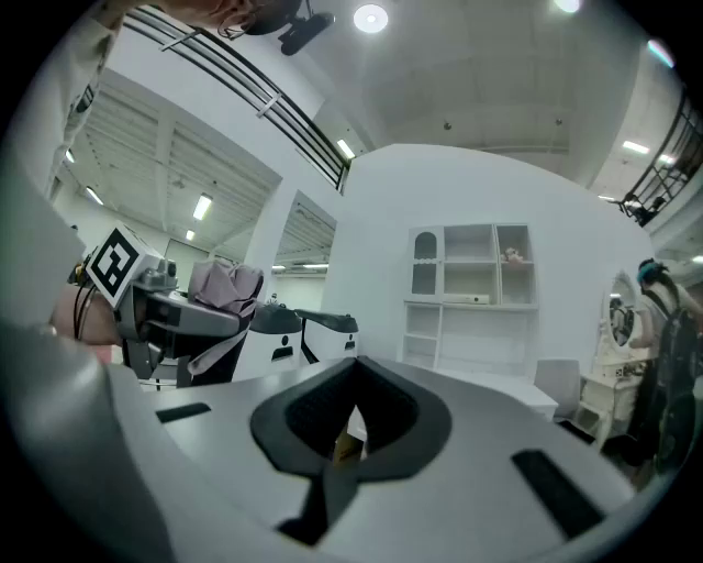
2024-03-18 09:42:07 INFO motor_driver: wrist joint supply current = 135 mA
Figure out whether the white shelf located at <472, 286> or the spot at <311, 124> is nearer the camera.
white shelf located at <472, 286>

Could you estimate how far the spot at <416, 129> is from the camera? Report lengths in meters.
3.40

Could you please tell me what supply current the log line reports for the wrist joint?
The log line reports a wrist joint supply current of 135 mA.

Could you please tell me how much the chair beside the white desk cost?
I'm sorry, but the photo can't show how much the chair cost.

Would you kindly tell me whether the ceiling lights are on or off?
They are on

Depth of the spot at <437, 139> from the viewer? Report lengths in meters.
3.21

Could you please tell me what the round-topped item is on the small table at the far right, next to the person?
An oval mirror

